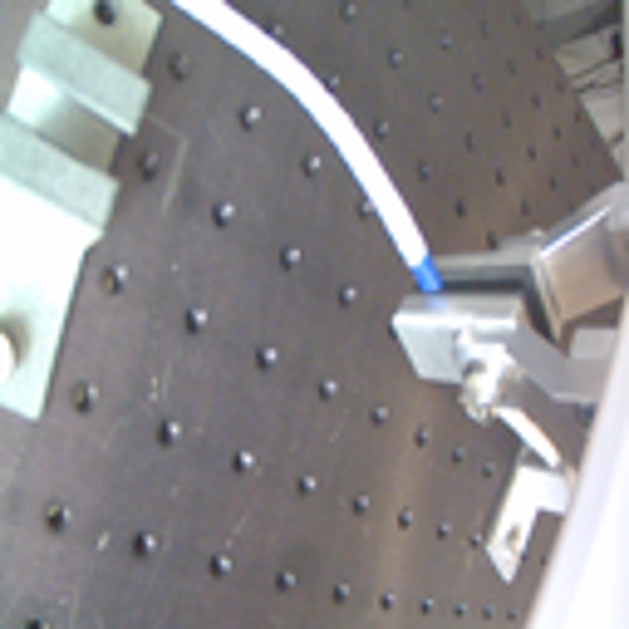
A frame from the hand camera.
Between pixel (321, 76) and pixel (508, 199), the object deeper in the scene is pixel (508, 199).
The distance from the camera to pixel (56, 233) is 11.9 centimetres.
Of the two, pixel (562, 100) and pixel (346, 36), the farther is pixel (562, 100).
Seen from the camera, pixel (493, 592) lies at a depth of 24.0 centimetres.
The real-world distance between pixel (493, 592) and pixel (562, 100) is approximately 21.6 centimetres.
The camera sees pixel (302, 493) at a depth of 17.2 centimetres.
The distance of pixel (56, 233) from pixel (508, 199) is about 20.6 centimetres.
